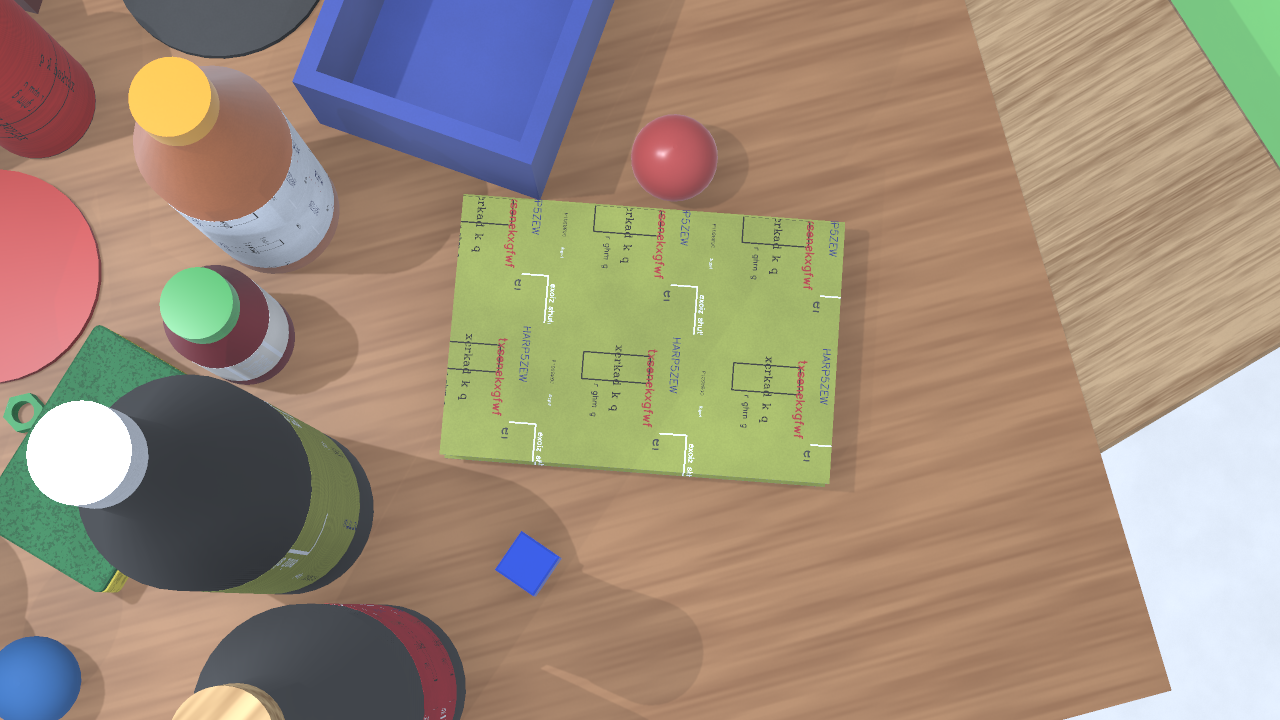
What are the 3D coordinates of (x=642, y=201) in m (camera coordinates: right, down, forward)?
(0.001, -0.074, 0.814)

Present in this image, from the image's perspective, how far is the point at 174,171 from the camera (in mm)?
663

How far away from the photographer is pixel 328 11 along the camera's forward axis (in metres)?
0.759

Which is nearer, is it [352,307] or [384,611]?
[384,611]

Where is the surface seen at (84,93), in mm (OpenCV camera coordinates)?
(-256, -123, 800)

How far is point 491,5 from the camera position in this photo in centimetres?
82.5

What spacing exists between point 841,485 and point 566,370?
0.137 meters

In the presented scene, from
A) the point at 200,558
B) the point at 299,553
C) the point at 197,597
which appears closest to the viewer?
the point at 200,558

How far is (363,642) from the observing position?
0.592 m

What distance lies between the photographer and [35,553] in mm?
762

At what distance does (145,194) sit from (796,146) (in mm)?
306

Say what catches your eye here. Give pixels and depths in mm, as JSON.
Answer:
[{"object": "ball", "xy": [37, 679], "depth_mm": 746}, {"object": "book", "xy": [644, 340], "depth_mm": 784}]

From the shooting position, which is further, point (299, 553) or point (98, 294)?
point (98, 294)

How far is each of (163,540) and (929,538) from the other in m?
0.364

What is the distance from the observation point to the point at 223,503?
1.890ft

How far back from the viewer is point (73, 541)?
2.502ft

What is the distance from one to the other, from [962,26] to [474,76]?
23.3 centimetres

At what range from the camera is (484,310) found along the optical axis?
2.579ft
